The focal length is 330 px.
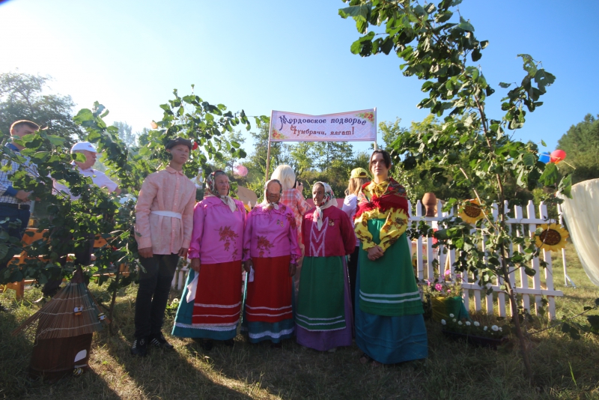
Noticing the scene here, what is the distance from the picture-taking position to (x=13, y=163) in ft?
11.3

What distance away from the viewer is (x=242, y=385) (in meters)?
2.42

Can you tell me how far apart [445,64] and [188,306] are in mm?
2867

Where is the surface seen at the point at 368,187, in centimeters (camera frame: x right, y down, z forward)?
(62, -11, 297)

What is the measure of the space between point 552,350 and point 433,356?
1.03m

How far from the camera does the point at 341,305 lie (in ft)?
10.2

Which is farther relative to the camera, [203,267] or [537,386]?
[203,267]

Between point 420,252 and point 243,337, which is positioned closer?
point 243,337

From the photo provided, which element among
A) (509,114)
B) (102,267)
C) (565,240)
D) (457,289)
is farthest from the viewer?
(457,289)

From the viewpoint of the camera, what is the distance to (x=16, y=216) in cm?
349

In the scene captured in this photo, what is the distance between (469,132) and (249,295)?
2.33 meters

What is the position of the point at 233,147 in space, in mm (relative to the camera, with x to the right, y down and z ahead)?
(-695, -552, 3496)

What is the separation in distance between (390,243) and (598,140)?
2444 cm

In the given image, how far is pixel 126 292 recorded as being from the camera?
4723mm

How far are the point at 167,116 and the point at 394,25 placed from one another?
232cm

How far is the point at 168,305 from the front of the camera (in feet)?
13.7

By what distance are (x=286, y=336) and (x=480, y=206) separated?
81.7 inches

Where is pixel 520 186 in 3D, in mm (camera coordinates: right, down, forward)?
(1297, -81, 1932)

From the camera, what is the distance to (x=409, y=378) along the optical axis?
8.21ft

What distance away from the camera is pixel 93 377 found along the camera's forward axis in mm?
2430

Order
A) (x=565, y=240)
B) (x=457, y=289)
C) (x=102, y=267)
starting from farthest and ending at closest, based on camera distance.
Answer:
(x=457, y=289) → (x=565, y=240) → (x=102, y=267)

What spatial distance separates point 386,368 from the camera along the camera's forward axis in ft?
8.70

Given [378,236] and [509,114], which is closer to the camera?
[509,114]
